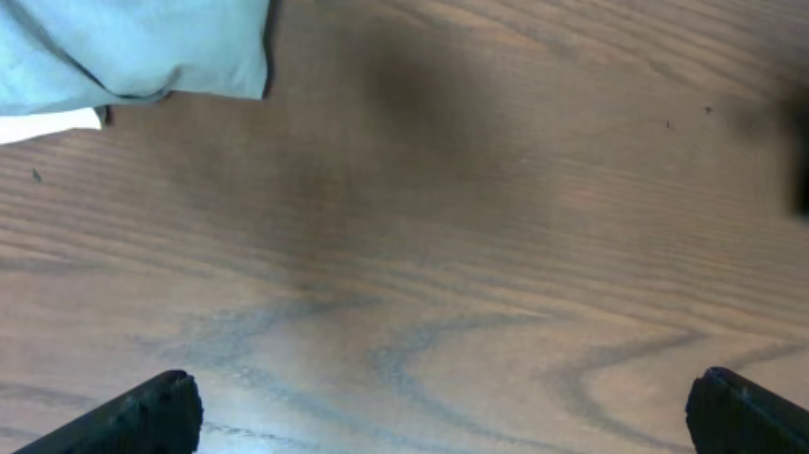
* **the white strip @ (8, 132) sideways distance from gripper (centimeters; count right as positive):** -22.9
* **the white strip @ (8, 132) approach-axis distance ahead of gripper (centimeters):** 19.0
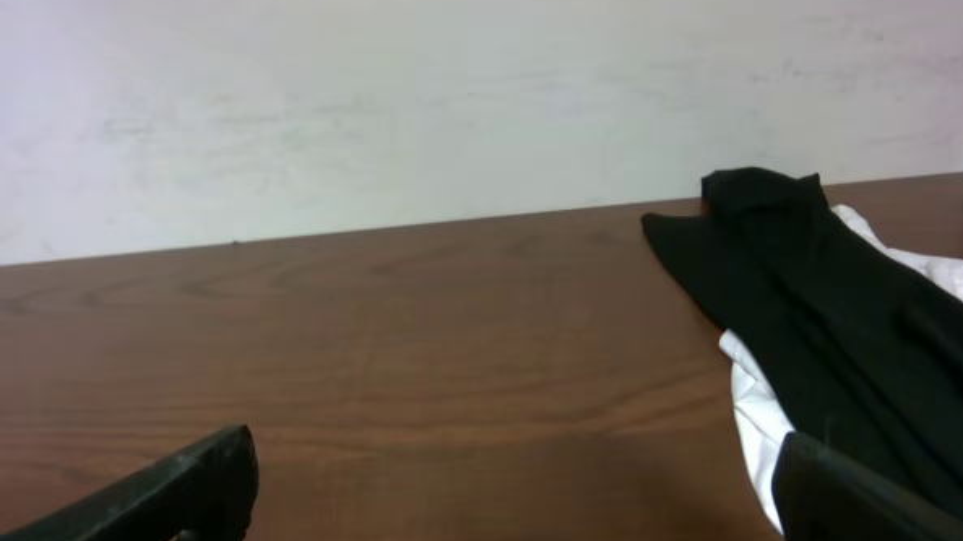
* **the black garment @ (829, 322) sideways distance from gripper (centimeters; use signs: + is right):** +20.1
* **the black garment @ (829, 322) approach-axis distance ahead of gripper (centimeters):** 22.6
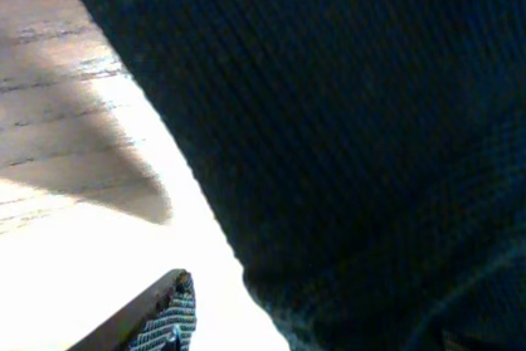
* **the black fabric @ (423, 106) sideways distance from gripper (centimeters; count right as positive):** +2.2
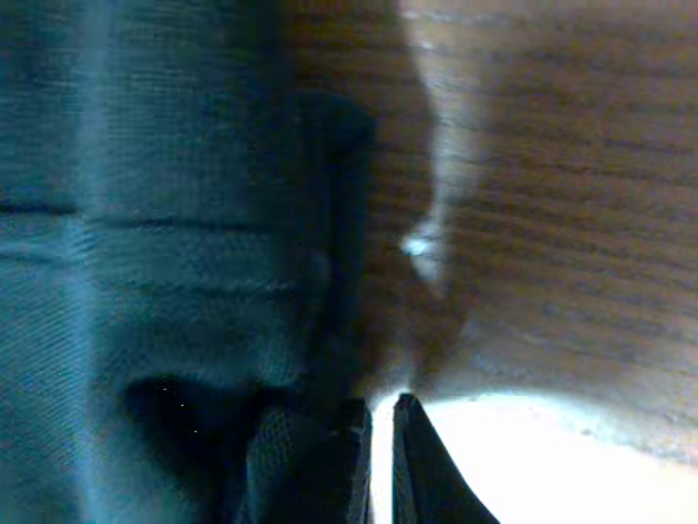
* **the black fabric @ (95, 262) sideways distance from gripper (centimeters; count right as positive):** -4.7
